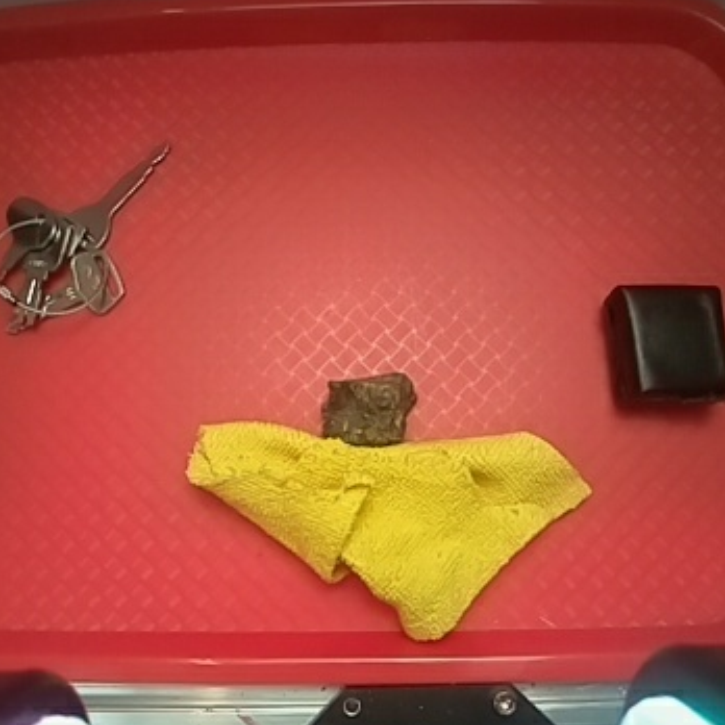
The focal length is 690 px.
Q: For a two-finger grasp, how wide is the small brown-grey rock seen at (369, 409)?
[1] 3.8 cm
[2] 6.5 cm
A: 1
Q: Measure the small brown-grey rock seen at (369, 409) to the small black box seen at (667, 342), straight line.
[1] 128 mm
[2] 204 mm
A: 1
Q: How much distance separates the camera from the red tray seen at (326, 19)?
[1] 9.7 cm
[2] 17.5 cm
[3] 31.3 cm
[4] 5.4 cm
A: 3
